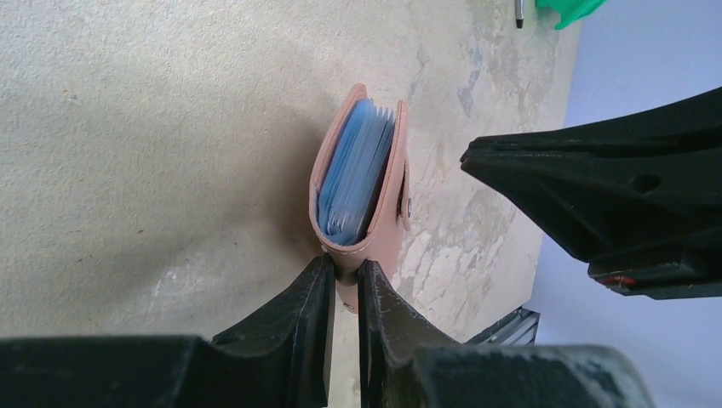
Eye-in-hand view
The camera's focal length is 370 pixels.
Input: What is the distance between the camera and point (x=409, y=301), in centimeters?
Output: 29.7 cm
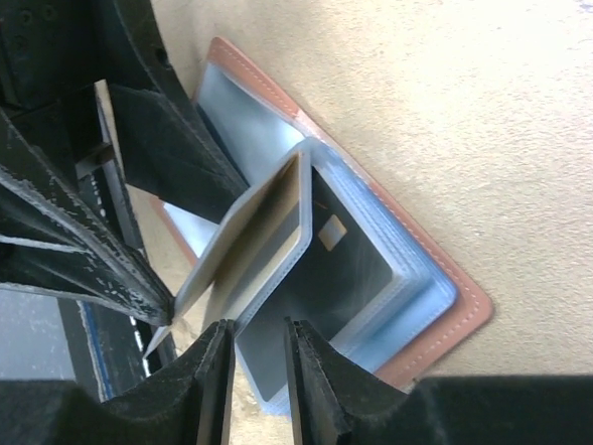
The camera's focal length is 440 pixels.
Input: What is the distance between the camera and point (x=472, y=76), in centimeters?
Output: 13.6 cm
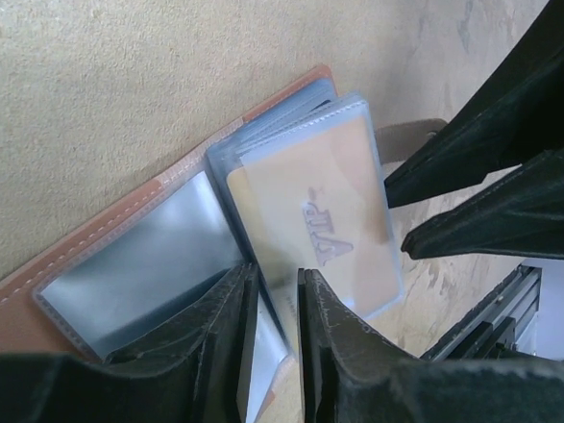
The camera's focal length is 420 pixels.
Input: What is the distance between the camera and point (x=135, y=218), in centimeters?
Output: 12.5 cm
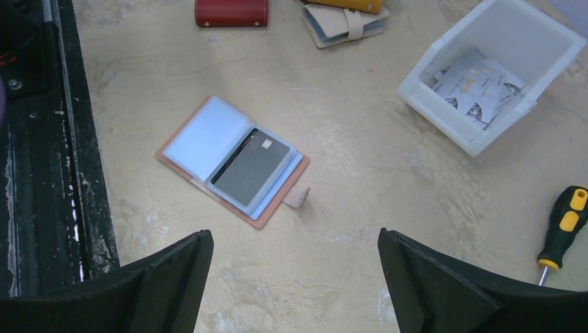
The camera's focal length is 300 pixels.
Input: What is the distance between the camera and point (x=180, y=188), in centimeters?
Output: 35.7 cm
